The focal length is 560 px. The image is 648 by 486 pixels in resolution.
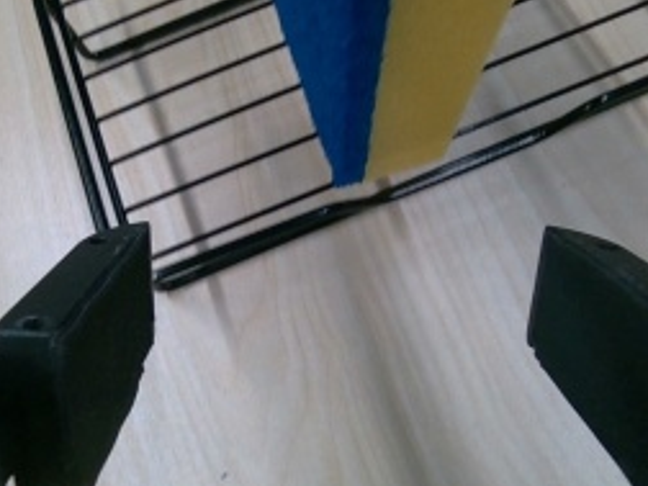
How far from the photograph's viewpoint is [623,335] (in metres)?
0.080

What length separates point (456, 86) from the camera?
12.5 centimetres

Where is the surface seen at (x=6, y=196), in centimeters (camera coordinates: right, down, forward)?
(-12.6, -1.8, 21.2)

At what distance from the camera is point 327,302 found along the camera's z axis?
7.63 inches

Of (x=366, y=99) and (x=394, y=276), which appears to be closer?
(x=366, y=99)

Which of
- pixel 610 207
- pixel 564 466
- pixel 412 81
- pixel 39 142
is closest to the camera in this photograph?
pixel 412 81

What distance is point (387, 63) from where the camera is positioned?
0.111m

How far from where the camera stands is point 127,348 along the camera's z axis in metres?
0.085

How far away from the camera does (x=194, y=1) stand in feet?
0.768

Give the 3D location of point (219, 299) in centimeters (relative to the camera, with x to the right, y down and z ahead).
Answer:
(-3.7, 2.0, 19.6)

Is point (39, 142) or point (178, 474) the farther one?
point (39, 142)

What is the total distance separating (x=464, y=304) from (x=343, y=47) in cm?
11.1

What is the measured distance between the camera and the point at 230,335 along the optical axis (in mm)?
192

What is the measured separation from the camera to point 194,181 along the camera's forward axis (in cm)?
20.8

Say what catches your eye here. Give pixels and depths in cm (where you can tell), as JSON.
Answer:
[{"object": "sponge", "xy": [399, 29], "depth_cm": 10.2}, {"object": "wire rack", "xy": [129, 101]}]

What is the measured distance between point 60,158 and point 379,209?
128mm

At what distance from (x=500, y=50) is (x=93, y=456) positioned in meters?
0.204

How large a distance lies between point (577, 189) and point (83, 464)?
7.16 inches
